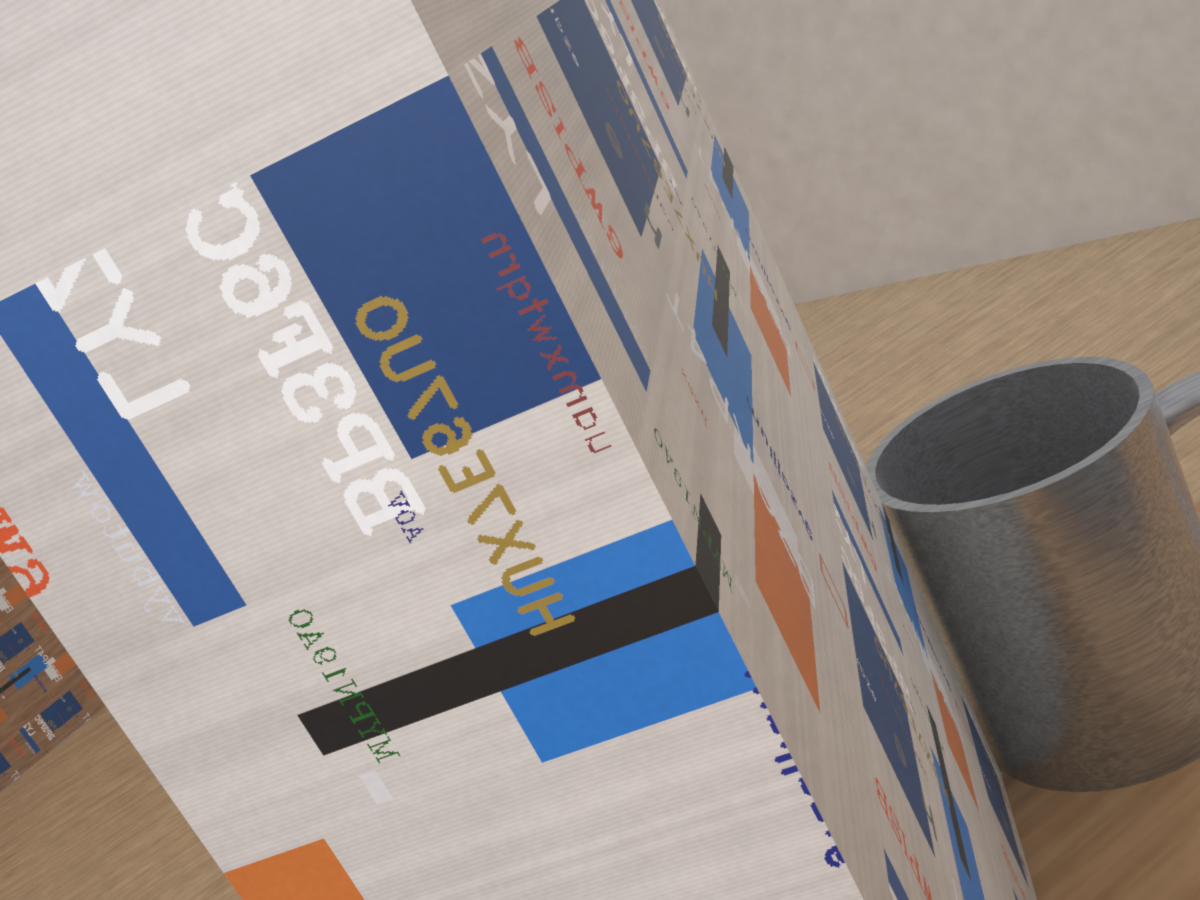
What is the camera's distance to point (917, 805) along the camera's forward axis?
178 mm

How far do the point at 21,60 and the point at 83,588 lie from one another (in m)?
0.045

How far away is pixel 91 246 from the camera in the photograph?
105 mm

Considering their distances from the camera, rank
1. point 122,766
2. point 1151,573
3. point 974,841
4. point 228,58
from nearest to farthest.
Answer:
point 228,58, point 974,841, point 1151,573, point 122,766

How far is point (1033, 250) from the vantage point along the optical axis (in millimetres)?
3156

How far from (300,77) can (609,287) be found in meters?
0.035

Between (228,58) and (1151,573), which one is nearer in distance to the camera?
(228,58)

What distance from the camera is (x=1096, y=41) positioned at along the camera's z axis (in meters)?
2.811

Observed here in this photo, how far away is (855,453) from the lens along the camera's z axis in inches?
11.65

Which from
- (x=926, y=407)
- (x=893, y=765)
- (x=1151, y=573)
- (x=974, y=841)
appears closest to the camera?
(x=893, y=765)

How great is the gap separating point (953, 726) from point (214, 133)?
8.28 inches

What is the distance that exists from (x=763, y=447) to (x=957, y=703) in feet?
0.491

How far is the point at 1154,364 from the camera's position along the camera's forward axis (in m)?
2.376

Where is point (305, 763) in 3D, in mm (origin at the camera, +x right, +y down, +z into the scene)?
(-27, 29, 123)

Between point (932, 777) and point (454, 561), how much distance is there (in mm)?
119

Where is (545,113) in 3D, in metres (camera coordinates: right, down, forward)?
(-0.005, -0.031, 0.123)

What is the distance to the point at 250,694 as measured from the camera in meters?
0.120

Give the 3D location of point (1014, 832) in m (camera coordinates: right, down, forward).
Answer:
(0.096, 0.088, 0.307)

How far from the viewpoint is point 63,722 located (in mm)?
3234

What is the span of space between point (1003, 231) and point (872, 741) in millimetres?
3202

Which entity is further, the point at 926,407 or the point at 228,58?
the point at 926,407

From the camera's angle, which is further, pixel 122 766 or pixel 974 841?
pixel 122 766

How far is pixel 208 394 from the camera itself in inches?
4.28
